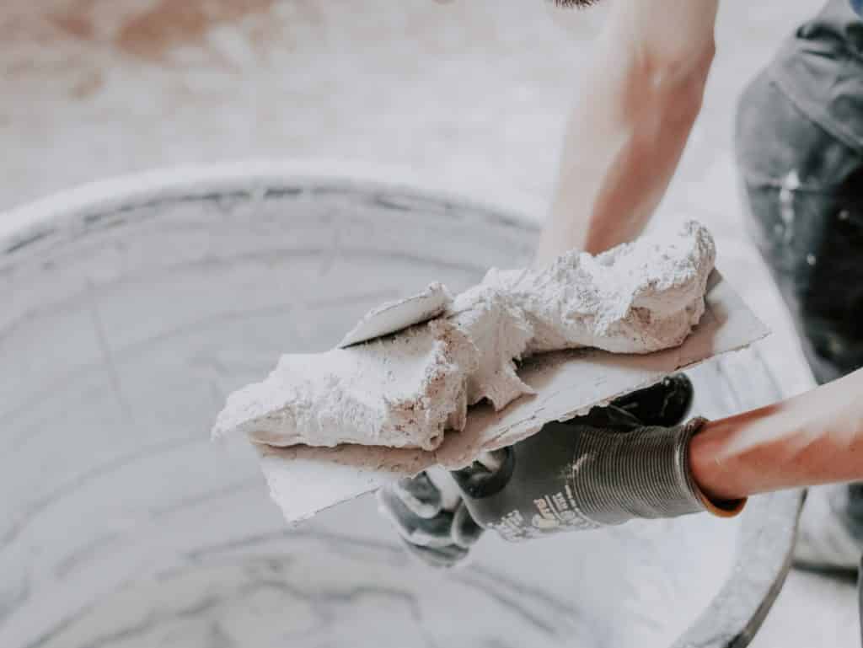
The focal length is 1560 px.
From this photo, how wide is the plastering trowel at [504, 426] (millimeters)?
119 mm
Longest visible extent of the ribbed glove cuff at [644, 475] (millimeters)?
121 mm
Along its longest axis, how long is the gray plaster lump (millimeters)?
360 mm
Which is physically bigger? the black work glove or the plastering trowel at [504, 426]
the plastering trowel
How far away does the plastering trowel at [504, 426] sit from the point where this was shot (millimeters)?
1056 mm
